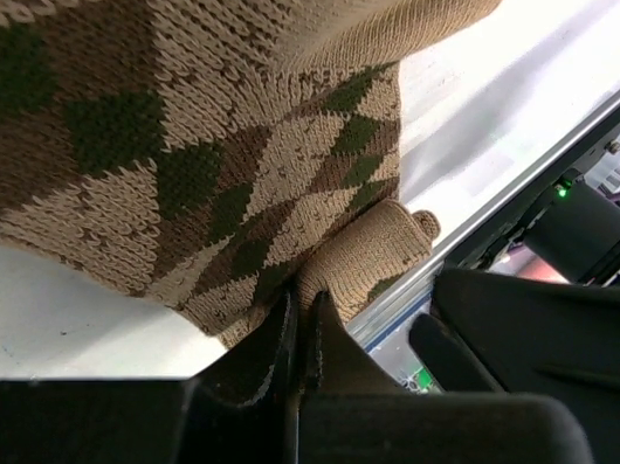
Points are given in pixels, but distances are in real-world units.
Say how far the spot at pixel <405, 127> is from the spot at pixel <365, 74>.
About 53 millimetres
How far from the camera would you say the spot at pixel <578, 186> is?
About 319 millimetres
Compare the depth of the spot at pixel <405, 127> and the spot at pixel <93, 146>; which is closer to the camera?
The spot at pixel <93, 146>
Where along the depth axis is the spot at pixel <250, 388>, counting from the camera?
About 71 millimetres
Give me the depth of the spot at pixel <256, 378>.
About 78 millimetres
dist the spot at pixel <256, 378> to the spot at pixel <147, 344>?
About 69 millimetres
Which is nearest the camera out of the spot at pixel <365, 74> and the spot at pixel <147, 344>?
The spot at pixel <365, 74>
